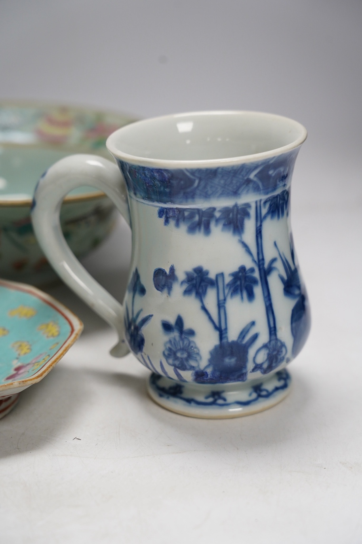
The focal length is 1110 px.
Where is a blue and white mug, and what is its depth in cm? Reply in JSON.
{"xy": [197, 255], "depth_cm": 46.8}
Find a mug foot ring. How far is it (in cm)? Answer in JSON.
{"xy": [219, 396], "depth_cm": 50.2}
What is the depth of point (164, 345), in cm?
48.3
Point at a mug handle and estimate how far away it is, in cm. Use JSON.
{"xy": [56, 239], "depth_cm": 52.2}
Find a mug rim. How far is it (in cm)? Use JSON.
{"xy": [205, 162], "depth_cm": 44.5}
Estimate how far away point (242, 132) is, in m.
0.52
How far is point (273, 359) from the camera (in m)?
0.48
